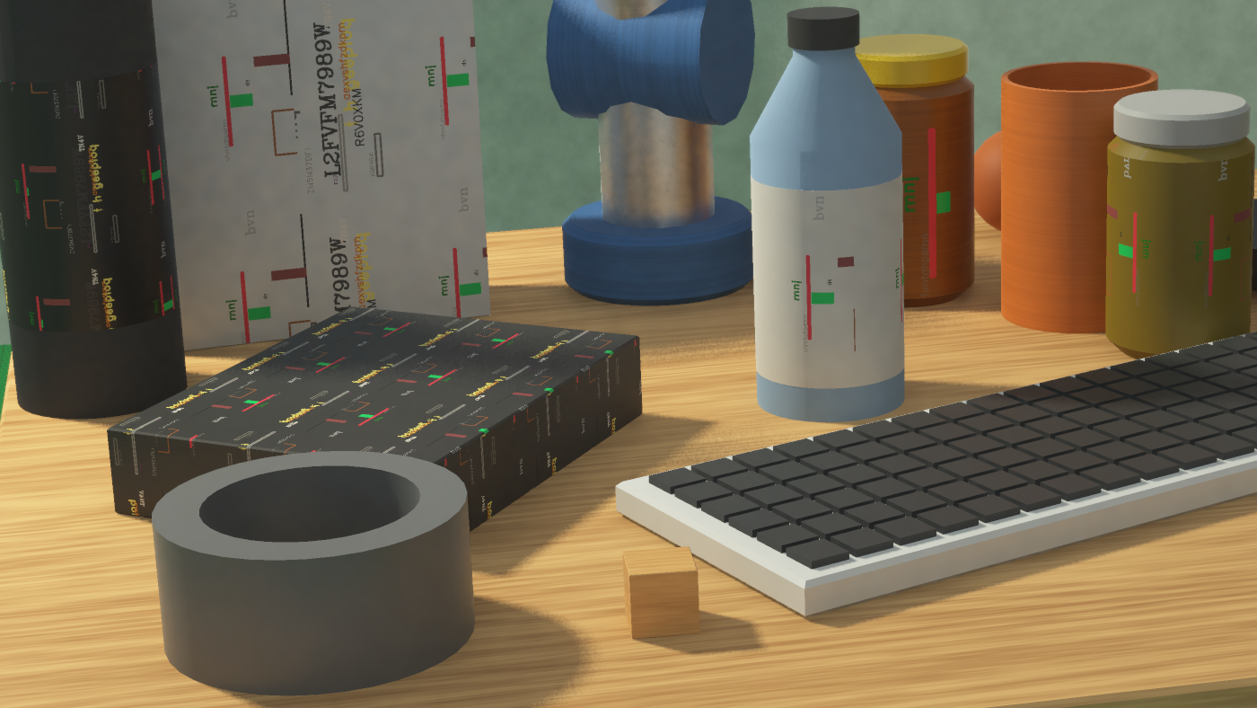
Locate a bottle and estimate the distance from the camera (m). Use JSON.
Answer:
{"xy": [827, 233], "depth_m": 1.113}

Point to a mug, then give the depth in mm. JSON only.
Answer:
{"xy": [1059, 190], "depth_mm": 1228}

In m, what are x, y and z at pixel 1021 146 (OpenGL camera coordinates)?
(0.180, 0.095, -1.235)

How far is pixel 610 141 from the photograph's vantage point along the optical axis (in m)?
1.323

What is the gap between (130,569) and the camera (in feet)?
3.303

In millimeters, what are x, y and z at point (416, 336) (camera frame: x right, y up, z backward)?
(-91, 8, -1158)

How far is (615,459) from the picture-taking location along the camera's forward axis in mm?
1103

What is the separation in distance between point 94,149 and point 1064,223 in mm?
436

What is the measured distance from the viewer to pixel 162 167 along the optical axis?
1184 millimetres

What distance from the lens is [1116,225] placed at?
119.2 cm

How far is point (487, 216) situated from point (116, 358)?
11.114ft

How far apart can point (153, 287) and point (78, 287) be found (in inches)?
1.35

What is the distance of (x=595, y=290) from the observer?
132.6 centimetres

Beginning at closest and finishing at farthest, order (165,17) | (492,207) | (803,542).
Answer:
(803,542), (165,17), (492,207)

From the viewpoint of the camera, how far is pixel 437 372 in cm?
110.7

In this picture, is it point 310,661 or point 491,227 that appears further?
point 491,227

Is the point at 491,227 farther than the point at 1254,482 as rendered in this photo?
Yes

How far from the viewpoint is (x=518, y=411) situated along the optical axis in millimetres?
1055

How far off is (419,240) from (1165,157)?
1.174ft
